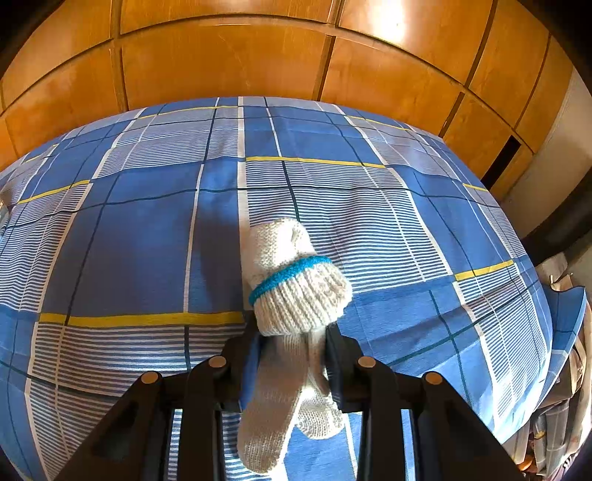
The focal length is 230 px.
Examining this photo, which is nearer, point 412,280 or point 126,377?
point 126,377

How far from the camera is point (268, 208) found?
0.177 meters

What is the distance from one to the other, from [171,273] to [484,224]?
0.378 metres

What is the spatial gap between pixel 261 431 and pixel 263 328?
0.158 feet

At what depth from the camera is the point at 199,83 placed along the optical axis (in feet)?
0.979

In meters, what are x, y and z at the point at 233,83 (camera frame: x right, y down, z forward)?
(-0.106, -0.323, 0.317)

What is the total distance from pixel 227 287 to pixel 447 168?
399mm

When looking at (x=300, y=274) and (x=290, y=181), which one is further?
(x=290, y=181)

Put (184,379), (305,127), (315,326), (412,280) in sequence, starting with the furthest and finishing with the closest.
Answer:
(305,127), (412,280), (315,326), (184,379)

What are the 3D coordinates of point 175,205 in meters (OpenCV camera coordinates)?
(-0.094, -0.043, 0.164)

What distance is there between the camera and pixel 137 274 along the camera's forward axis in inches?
4.96

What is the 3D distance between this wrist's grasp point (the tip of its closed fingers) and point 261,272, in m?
0.045

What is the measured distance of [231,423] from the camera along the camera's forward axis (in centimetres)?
8.9

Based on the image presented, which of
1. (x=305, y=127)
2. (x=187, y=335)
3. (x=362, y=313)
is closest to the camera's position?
(x=187, y=335)

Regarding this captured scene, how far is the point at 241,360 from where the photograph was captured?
78mm

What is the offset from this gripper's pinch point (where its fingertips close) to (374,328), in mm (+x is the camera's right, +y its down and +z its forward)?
(51, 7, 3)

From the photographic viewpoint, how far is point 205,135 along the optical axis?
0.229 m

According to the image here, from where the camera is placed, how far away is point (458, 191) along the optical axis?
269 mm

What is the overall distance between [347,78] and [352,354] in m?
0.482

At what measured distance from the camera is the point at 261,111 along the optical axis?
28.7 centimetres

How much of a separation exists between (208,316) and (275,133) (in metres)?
0.229

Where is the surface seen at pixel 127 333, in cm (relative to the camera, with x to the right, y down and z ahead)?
(-9.6, 4.4, 10.3)

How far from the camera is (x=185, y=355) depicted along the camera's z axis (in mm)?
105

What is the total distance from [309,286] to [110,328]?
122 millimetres

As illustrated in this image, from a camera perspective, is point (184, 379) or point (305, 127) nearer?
point (184, 379)

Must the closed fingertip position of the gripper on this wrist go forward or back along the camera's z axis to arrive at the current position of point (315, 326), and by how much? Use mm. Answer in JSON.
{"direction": "back", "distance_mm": 38}

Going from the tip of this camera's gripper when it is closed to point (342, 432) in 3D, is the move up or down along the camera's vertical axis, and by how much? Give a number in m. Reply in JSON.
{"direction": "down", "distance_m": 0.056}
